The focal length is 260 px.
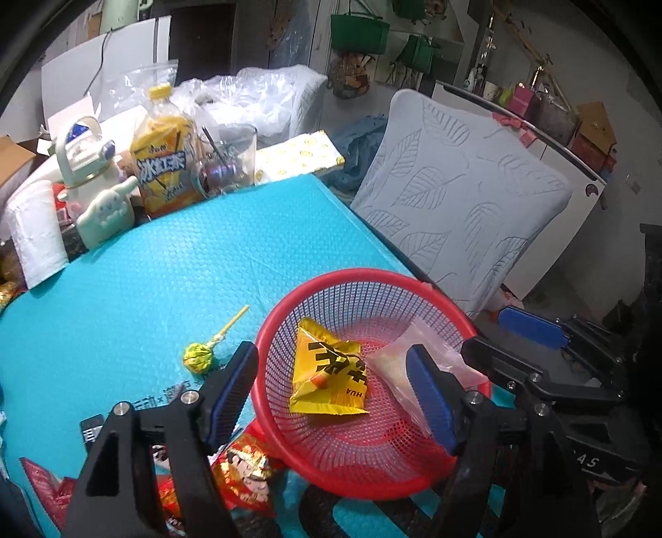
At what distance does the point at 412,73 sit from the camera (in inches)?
65.74

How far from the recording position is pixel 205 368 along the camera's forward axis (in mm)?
182

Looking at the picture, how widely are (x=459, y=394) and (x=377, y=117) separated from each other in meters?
1.890

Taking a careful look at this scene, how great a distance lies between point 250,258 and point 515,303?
5.294ft

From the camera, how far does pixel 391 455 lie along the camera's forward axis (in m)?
0.160

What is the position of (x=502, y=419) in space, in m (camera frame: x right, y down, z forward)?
(0.058, 0.047, 0.062)

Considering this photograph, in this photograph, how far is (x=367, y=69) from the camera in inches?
59.21

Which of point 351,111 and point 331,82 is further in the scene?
point 351,111

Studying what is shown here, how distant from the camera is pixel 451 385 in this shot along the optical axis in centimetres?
8.0

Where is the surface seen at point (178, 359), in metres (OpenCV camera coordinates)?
(-0.136, 0.071, 0.192)

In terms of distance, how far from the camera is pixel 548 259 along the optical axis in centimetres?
106.7

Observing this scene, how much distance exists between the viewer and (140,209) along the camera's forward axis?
299 millimetres

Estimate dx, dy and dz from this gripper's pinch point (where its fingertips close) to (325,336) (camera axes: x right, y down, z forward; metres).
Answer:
(-0.003, 0.007, 0.056)

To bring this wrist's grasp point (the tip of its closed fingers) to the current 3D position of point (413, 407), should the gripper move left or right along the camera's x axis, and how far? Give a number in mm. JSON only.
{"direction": "right", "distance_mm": 61}

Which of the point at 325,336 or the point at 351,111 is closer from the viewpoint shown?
the point at 325,336

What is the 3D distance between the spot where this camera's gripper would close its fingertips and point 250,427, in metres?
0.104

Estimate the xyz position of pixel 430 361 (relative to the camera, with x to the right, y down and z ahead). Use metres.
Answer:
(0.043, 0.034, 0.098)

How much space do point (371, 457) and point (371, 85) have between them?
2234 mm

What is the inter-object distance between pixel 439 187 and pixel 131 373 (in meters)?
0.594

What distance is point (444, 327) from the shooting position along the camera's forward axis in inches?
8.20

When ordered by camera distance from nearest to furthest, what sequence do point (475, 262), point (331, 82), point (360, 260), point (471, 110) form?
1. point (360, 260)
2. point (475, 262)
3. point (471, 110)
4. point (331, 82)

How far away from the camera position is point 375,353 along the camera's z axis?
0.677ft

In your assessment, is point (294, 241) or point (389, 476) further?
point (294, 241)

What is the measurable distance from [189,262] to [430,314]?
0.257 metres

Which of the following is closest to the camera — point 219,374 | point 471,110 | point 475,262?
point 219,374

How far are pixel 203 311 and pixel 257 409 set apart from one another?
0.132 metres

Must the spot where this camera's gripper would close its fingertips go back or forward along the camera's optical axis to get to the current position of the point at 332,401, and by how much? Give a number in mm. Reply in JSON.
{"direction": "forward", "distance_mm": 39}
